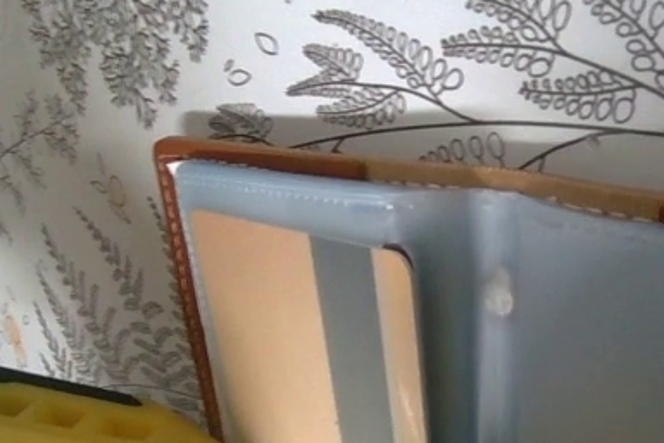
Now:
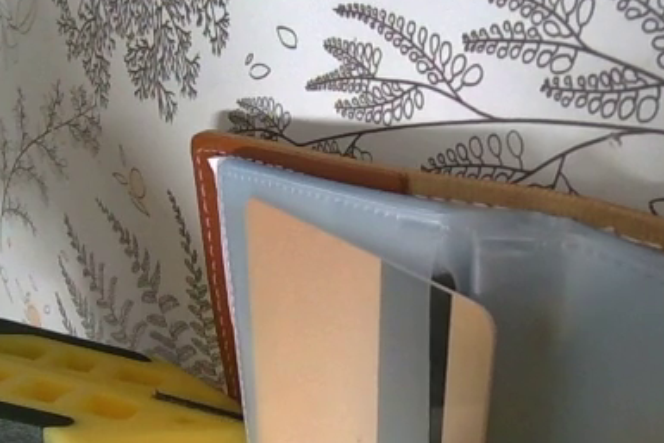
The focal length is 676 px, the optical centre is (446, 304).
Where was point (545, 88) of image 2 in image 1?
[524, 91]
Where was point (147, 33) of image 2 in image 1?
[123, 41]
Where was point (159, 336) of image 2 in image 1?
[143, 343]
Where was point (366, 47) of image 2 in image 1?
[346, 52]
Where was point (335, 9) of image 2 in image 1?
[314, 15]
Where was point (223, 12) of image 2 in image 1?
[201, 20]
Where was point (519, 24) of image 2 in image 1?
[497, 30]
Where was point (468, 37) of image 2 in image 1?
[447, 42]
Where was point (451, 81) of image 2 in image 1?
[431, 86]
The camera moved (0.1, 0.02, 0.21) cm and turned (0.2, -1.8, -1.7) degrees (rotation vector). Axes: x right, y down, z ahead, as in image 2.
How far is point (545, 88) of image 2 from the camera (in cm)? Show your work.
Match in image 1: (524, 91)
Lens distortion: small
With the camera's turn undone = (524, 91) rotated by (-0.2, 1.8, 1.7) degrees = (552, 95)
Disparity in x = 552 - 545 = 7 px, too small to triangulate
Estimated depth: about 7.8 cm
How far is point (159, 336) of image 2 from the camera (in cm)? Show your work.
Match in image 1: (143, 343)
Lens distortion: small
With the camera's turn undone = (143, 343) rotated by (-0.2, 1.8, 1.7) degrees = (167, 336)
Disparity in x = 167 - 159 = 8 px, too small to triangulate
Estimated depth: about 17.4 cm
